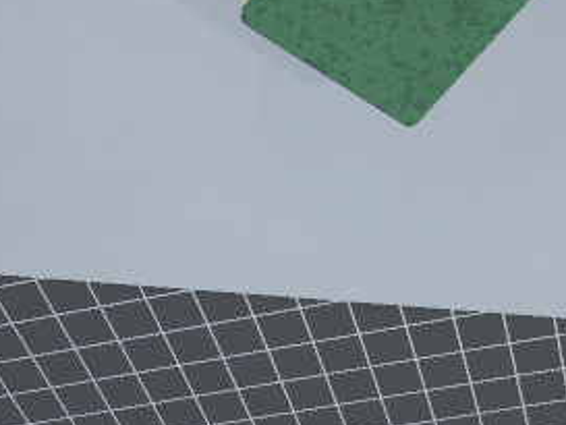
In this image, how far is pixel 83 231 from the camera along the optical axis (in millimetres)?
445

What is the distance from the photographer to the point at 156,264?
454 millimetres

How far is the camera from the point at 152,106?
40.5 cm

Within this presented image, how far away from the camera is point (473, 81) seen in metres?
0.389
